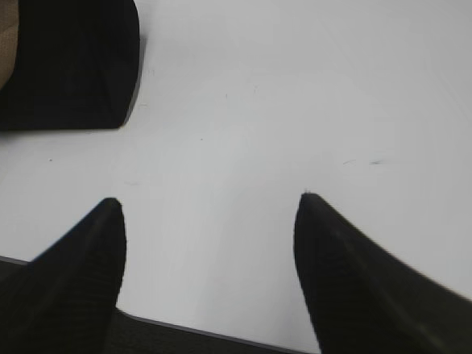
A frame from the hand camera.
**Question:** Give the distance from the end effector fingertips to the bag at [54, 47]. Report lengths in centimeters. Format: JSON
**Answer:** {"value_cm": 28.7}

